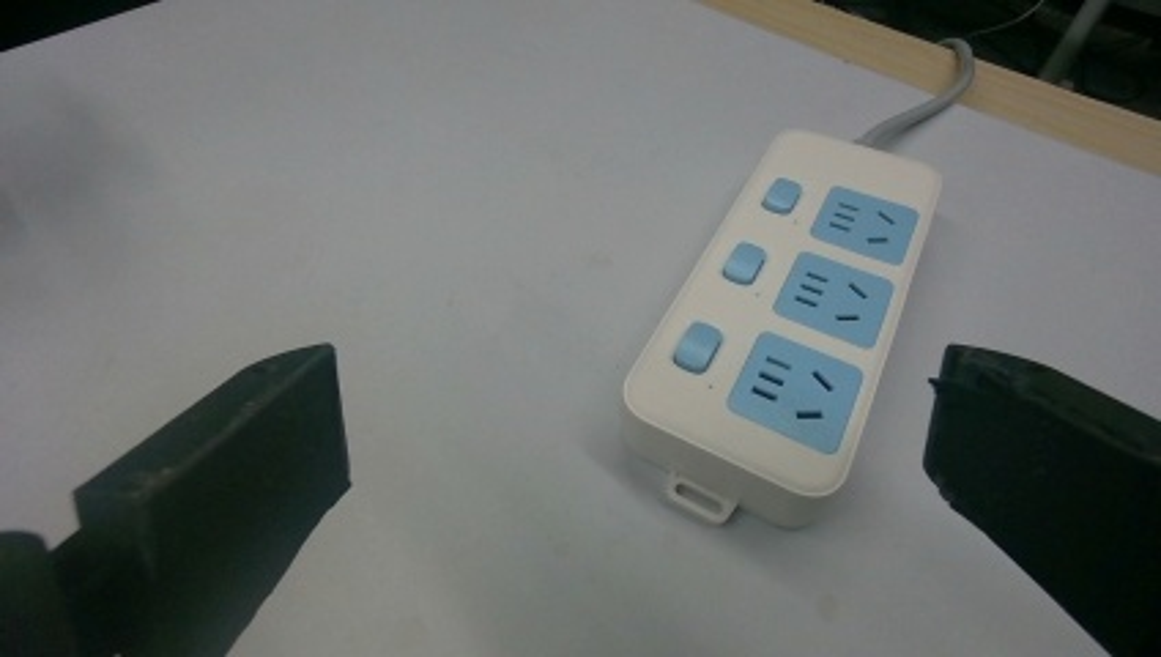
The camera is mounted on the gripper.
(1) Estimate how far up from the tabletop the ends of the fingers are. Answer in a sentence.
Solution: I'd estimate 95 mm.
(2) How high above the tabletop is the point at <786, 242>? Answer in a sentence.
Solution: It's 29 mm up.
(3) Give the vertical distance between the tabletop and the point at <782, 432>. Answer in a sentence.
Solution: It's 29 mm up.
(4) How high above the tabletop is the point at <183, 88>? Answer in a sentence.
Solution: It's 0 mm up.
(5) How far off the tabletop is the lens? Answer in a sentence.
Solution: It's 189 mm up.
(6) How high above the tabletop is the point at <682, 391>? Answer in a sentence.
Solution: It's 28 mm up.
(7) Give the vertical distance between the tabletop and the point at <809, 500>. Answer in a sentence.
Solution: It's 25 mm up.
